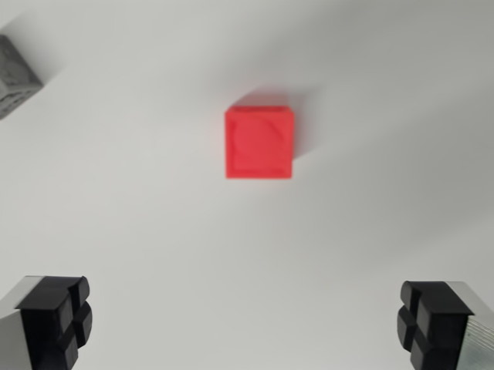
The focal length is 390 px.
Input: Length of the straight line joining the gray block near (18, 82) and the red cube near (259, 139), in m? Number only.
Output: 0.198
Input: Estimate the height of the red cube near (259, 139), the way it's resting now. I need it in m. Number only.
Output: 0.048
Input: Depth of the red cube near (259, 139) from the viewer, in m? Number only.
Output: 0.308
